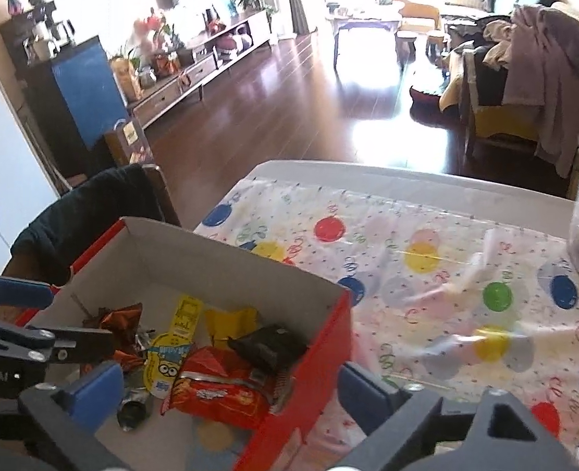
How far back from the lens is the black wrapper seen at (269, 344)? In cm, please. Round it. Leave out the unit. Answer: 34
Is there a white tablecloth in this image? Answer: yes
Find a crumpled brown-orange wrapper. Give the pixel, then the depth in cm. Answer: (118, 321), 35 centimeters
